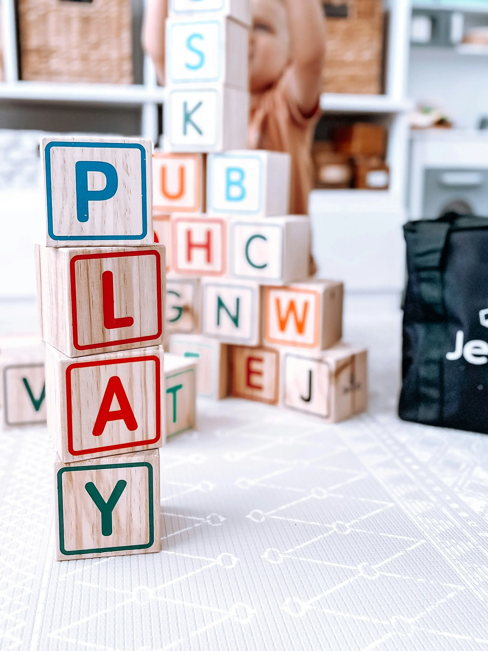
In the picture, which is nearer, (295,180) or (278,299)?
(278,299)

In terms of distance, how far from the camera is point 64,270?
71cm

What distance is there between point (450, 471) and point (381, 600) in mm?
361

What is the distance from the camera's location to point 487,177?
221 centimetres

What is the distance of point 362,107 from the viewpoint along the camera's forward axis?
2.06m

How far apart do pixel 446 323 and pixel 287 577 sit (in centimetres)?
59

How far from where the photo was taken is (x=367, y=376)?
1291mm

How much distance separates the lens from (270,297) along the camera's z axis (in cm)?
126

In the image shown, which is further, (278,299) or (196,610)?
(278,299)

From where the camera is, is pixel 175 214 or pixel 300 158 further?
pixel 300 158

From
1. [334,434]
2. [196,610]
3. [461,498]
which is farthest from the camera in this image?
[334,434]

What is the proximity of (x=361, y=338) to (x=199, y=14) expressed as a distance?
38.7 inches

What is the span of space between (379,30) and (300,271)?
118 cm

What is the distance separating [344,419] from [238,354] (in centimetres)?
25

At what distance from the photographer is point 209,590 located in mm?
720

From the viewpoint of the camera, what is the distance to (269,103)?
1.52 m

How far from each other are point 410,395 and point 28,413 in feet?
2.20

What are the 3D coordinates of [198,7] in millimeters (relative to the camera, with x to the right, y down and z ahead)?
(-83, -576, 1177)

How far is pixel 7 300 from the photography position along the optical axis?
1994 millimetres

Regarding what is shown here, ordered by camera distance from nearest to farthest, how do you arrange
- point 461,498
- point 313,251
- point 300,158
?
1. point 461,498
2. point 300,158
3. point 313,251

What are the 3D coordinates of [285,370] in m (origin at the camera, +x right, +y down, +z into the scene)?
(0.08, 0.08, 1.26)

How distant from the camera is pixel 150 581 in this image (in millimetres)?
736

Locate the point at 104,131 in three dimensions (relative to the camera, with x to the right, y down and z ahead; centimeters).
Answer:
(-49, -68, 231)
